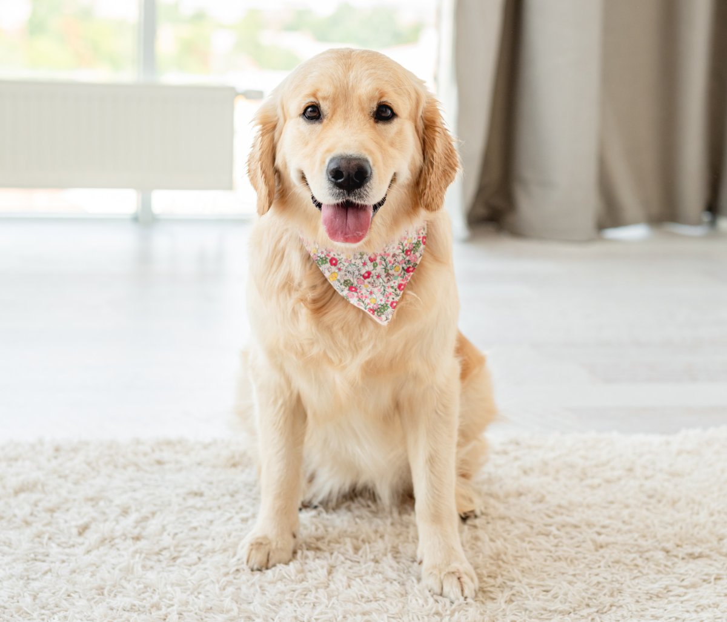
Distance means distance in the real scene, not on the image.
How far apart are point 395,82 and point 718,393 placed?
59.0 inches

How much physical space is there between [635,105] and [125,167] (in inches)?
115

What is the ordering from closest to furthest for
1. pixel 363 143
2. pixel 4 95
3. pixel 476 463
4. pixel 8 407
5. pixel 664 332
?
pixel 363 143 → pixel 476 463 → pixel 8 407 → pixel 664 332 → pixel 4 95

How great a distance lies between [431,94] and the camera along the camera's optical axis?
1.59m

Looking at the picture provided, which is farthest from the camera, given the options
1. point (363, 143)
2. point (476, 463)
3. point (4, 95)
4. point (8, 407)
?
point (4, 95)

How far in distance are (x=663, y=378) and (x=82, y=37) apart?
3.66 meters

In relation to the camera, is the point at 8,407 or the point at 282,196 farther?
the point at 8,407

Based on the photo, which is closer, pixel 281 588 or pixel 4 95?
pixel 281 588

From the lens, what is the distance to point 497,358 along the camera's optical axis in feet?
8.70

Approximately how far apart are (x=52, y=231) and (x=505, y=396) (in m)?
3.05

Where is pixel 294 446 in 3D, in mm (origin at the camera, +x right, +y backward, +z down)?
(-132, -1593, 261)

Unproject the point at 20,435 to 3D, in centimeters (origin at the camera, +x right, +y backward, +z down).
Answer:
(-83, -200, 30)

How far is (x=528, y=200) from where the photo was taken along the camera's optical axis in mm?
4586

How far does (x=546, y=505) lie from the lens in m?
1.74

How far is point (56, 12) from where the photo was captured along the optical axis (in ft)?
14.8

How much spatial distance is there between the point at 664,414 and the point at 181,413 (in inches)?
51.4

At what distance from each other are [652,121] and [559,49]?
94 cm

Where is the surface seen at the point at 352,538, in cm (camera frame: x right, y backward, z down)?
(-2, -161, 44)

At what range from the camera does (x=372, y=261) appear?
4.96 feet

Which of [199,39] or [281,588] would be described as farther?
[199,39]

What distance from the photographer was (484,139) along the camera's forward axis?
175 inches

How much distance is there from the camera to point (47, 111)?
4402 mm

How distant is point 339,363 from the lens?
1.48 metres
